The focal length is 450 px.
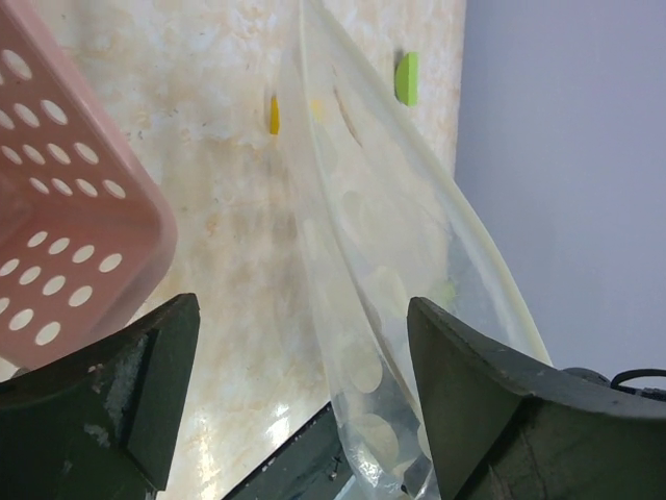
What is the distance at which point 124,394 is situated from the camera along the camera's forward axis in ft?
0.29

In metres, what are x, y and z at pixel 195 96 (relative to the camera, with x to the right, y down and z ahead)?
(-0.081, -0.090, 0.257)

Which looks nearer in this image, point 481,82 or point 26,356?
point 26,356

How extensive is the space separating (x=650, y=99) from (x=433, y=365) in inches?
26.32

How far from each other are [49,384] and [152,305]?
18.6 cm

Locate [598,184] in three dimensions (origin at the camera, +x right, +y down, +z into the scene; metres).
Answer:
(0.378, -0.093, 0.666)

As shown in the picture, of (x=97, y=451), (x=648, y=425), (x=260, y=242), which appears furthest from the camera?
(x=260, y=242)

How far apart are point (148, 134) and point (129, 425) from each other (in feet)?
0.60

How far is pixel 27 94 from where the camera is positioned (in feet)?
0.40

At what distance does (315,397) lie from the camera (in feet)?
1.42

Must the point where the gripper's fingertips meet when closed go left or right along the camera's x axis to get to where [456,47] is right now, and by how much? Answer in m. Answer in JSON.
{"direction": "right", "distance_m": 0.183}

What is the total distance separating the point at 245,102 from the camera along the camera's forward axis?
0.963ft

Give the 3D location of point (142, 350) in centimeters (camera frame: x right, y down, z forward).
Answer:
(-4.3, 2.2, 9.7)

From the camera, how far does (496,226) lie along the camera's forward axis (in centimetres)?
75.0

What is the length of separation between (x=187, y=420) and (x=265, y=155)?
188 mm

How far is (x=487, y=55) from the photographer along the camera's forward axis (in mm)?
702

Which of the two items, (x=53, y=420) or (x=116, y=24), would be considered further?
(x=116, y=24)

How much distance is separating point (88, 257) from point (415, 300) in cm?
11.3

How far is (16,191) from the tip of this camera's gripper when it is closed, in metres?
0.13

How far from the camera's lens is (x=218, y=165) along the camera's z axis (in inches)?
11.03

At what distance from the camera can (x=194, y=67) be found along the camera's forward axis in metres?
0.25

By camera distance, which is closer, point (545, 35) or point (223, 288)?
point (223, 288)

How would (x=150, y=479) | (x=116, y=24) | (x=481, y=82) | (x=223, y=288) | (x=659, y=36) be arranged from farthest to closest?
1. (x=481, y=82)
2. (x=659, y=36)
3. (x=223, y=288)
4. (x=116, y=24)
5. (x=150, y=479)

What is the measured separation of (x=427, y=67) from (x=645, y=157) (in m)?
0.33

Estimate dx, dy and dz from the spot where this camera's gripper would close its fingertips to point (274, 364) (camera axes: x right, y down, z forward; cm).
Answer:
(-3.7, 7.4, 21.6)

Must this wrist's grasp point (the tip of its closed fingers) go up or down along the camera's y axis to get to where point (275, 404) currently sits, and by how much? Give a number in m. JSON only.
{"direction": "down", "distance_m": 0.110}

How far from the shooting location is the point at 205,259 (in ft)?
0.93
